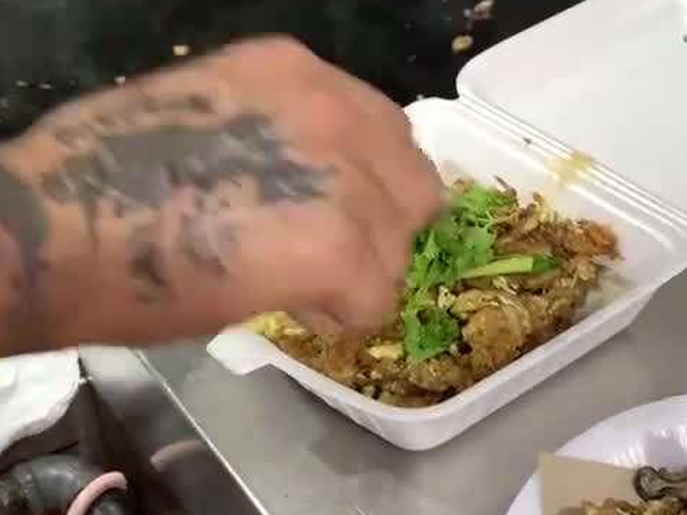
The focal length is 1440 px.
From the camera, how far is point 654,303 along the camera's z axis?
735 mm

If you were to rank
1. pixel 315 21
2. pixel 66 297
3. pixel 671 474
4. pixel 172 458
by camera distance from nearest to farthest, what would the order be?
pixel 66 297
pixel 671 474
pixel 172 458
pixel 315 21

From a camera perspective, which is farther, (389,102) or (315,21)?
(315,21)

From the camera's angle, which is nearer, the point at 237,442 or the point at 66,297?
the point at 66,297

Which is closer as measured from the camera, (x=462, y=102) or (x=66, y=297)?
(x=66, y=297)

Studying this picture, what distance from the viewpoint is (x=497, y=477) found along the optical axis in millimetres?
646

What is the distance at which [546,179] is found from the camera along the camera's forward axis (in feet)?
2.42

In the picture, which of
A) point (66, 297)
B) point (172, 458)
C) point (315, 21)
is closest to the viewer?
point (66, 297)

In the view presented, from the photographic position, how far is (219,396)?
0.70 metres

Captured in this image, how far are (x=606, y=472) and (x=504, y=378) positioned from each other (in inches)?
2.4

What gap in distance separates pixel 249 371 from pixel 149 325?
203mm

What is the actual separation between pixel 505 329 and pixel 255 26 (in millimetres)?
470

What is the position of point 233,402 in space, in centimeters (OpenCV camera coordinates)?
(-5, 7, 69)

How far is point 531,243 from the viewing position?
27.6 inches

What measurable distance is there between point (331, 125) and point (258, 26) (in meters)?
0.55

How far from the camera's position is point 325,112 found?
53 centimetres

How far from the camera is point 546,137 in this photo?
2.46ft

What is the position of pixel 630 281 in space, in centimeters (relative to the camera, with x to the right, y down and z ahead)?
(14, 1, 68)

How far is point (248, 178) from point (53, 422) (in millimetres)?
321

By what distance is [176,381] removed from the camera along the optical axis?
2.32 ft

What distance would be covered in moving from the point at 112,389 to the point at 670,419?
0.95ft

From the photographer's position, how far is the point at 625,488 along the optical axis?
0.61m

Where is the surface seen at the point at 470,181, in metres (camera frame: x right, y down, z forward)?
(0.07, -0.04, 0.75)
